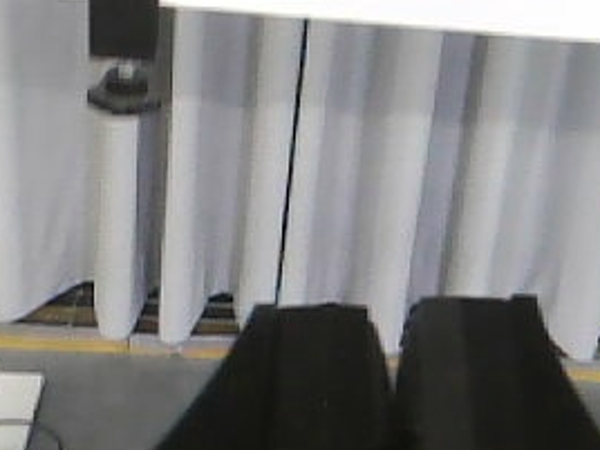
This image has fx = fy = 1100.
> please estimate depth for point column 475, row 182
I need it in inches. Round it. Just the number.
55
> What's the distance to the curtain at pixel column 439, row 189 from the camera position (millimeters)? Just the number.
1428
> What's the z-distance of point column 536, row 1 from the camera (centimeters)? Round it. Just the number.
51
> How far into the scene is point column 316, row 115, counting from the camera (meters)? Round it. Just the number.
1.31
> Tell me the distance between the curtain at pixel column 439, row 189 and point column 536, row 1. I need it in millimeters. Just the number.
927
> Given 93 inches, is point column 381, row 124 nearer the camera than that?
yes
